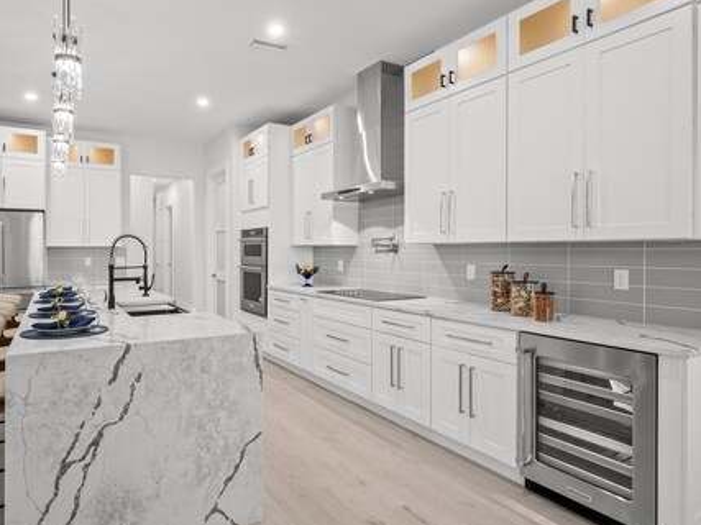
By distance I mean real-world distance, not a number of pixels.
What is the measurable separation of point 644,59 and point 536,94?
552 mm

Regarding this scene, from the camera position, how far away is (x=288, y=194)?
17.6ft

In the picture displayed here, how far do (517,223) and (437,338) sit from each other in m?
0.84

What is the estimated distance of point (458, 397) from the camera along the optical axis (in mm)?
3000

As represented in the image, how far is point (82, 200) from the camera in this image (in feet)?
19.0

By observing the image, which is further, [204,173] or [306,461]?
[204,173]

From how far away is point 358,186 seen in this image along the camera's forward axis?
4.28 meters

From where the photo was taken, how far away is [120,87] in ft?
14.7

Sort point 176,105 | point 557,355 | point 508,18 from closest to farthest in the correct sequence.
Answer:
point 557,355
point 508,18
point 176,105

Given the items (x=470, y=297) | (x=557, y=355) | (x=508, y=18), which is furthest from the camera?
(x=470, y=297)

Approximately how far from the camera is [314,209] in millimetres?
5016

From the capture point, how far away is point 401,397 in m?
3.43

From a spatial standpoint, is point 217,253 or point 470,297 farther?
point 217,253

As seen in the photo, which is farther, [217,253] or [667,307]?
[217,253]

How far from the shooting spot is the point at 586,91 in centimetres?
264

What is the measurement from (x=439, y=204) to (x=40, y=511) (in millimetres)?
2871

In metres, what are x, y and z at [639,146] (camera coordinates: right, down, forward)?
(1.33, -0.54, 2.46)

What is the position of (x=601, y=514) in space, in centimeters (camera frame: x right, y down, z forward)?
(112, 114, 239)

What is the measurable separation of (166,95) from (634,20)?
158 inches

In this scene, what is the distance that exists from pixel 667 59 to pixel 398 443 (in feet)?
8.29

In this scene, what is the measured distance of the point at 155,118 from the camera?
5.63m

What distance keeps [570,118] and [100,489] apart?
9.31 ft

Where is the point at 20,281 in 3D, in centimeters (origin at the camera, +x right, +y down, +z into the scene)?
(-373, 22, 503)
